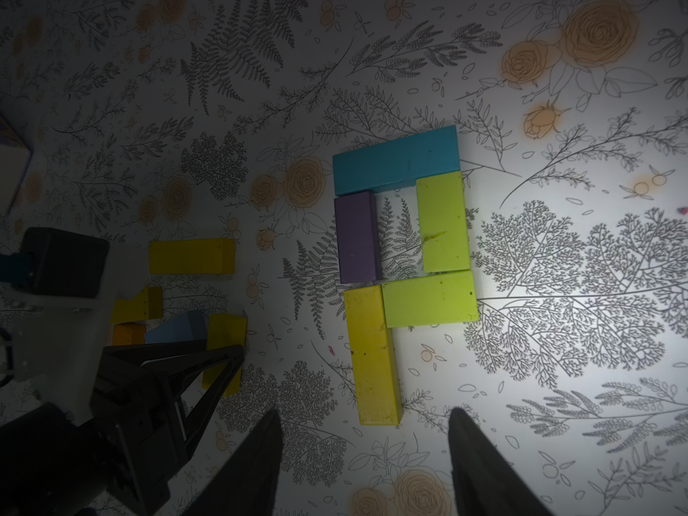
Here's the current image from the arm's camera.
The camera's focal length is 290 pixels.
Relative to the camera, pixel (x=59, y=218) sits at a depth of 15.0 in.
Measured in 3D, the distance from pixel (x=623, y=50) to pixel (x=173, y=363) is 13.1 in.
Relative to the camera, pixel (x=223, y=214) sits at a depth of 11.0 in.
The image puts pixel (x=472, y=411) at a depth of 7.4 in.
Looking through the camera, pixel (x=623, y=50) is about 6.5 in away.
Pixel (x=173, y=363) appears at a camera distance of 7.6 in.
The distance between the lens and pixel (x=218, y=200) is 11.1 in.
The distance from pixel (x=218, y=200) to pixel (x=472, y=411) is 10.6 in.
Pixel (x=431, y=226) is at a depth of 7.5 in.
